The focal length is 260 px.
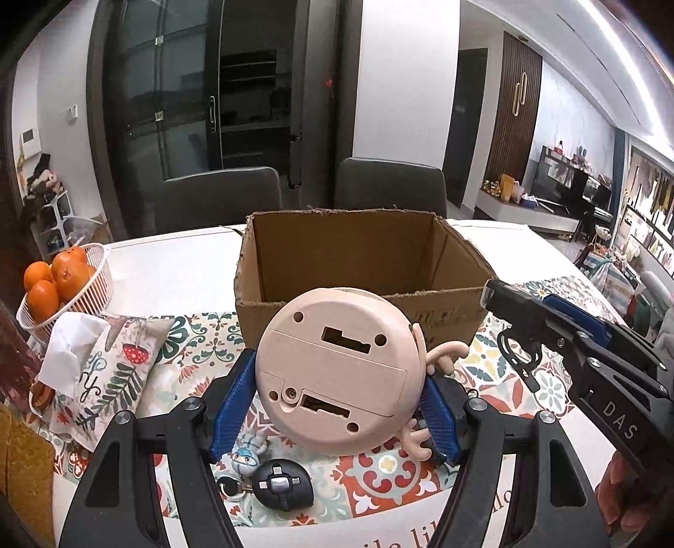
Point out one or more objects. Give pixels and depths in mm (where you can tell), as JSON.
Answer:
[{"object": "small figure keychain", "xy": [282, 485], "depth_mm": 169}, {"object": "open cardboard box", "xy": [358, 253], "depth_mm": 324}, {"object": "patterned tissue pouch", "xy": [105, 371]}]

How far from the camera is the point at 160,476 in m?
0.167

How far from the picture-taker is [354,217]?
0.949ft

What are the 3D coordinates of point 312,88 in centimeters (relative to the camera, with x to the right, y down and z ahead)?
(-12.5, -113.2, 115.8)

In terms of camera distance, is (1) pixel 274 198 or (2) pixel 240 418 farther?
(1) pixel 274 198

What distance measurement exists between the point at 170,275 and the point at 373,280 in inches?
14.54

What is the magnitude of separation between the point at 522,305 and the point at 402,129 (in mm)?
1412

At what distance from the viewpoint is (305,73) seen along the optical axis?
109.1cm

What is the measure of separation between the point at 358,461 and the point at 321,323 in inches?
7.85

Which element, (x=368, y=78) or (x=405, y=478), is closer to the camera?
(x=405, y=478)

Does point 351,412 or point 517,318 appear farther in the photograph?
point 517,318

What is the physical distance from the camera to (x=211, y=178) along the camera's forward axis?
0.576 metres

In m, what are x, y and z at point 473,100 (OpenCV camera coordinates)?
(1.590, -2.133, 2.066)

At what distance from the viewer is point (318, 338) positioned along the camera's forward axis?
93 millimetres

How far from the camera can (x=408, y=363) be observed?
0.274 feet

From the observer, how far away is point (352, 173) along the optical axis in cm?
73.3

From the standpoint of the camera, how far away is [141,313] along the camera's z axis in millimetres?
340

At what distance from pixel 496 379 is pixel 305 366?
0.316 meters
